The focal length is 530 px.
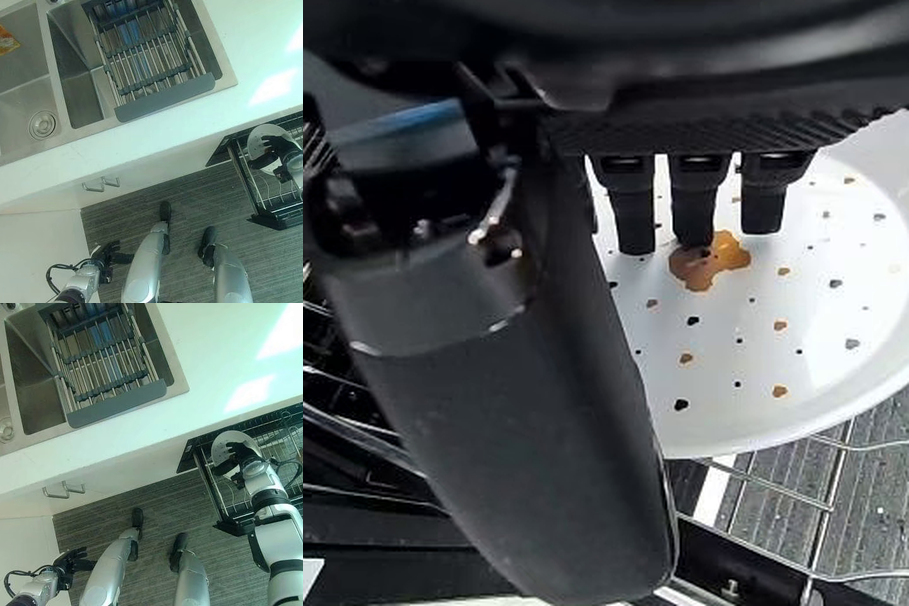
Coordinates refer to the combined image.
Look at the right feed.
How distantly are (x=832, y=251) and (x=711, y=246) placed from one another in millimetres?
41

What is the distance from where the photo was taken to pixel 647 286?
0.611 ft

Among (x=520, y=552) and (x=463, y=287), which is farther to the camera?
(x=520, y=552)

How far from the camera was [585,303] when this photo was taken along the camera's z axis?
0.204 ft

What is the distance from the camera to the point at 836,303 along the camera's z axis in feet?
0.50

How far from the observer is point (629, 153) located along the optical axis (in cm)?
7.7

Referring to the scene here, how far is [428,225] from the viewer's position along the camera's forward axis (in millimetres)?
54

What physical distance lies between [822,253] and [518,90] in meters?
0.14

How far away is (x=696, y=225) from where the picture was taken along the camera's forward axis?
0.18 m

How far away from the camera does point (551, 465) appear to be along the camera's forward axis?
6.9 centimetres

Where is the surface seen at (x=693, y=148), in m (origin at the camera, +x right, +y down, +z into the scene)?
(0.013, -0.022, 0.076)

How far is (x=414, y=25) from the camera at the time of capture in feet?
0.15

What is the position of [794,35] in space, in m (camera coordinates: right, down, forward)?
(0.016, -0.023, 0.044)

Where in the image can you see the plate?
(861,305)

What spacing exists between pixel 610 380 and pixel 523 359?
0.01 m

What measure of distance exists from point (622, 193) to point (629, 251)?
0.120 feet

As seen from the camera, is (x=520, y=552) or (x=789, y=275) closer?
(x=520, y=552)
